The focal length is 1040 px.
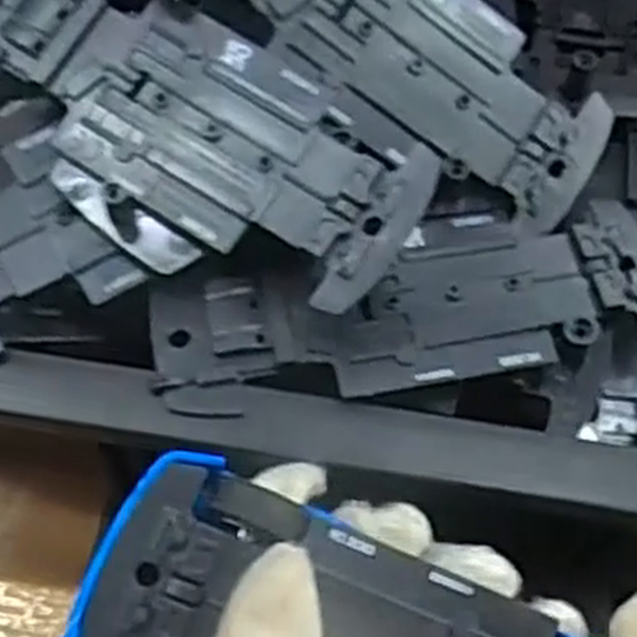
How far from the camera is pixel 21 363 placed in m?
0.254

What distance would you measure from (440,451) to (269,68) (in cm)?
10.2

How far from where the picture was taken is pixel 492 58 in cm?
27.5

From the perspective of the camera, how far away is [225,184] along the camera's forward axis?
254 mm

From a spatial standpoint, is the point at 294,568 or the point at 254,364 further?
the point at 254,364

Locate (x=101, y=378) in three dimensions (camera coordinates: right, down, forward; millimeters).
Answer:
(-52, 15, 250)

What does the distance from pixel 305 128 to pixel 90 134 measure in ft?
0.173

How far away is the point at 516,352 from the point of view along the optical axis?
25.1 centimetres

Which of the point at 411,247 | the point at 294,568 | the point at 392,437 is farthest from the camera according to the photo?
the point at 411,247

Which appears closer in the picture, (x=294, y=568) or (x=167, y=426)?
(x=294, y=568)

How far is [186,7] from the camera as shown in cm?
27.2

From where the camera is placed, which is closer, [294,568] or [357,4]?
[294,568]

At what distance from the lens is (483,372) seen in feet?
0.815

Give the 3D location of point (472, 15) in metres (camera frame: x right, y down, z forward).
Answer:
(0.039, -0.077, 0.274)

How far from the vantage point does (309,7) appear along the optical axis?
10.44 inches

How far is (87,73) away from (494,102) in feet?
0.337

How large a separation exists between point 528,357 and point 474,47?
8.3cm

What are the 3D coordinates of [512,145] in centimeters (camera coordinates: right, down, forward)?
(5.0, -4.5, 27.5)

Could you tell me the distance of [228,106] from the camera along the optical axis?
0.851ft

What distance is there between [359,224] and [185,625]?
101mm

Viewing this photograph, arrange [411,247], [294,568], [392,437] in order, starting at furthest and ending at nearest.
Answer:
1. [411,247]
2. [392,437]
3. [294,568]

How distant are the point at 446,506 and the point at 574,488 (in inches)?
3.94

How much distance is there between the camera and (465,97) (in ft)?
0.898
